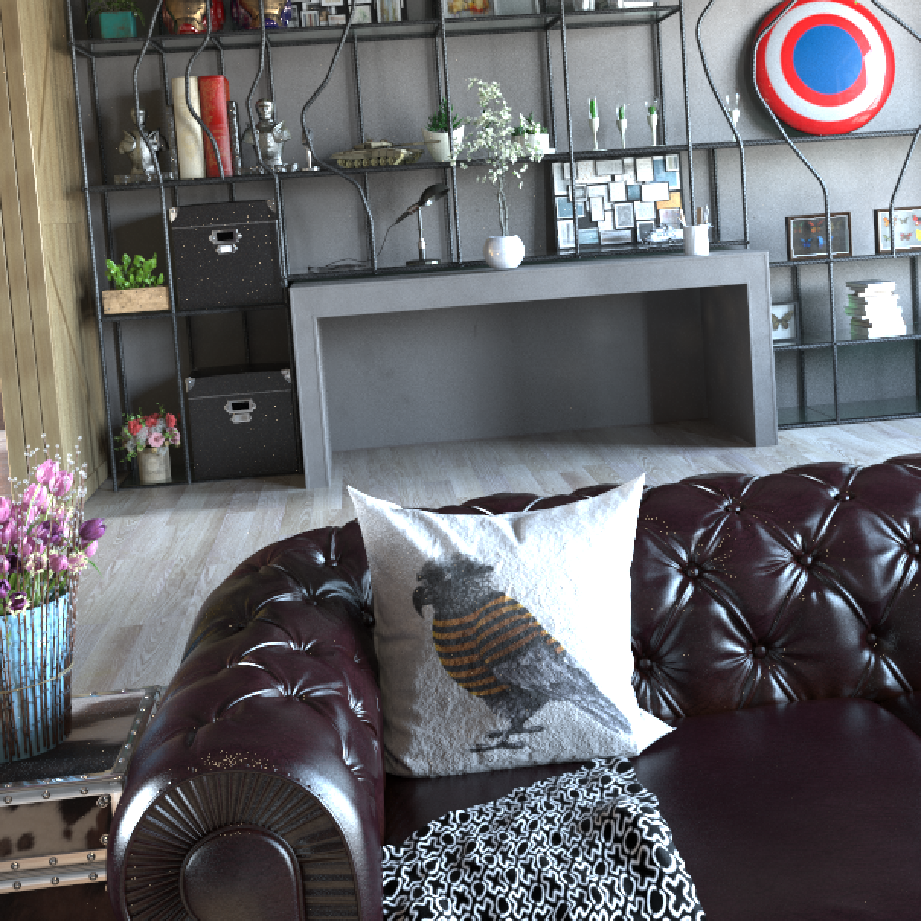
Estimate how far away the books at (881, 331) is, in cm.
668.5
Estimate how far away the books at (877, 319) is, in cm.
668.2
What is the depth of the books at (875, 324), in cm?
668.4
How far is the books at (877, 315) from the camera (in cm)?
668.9
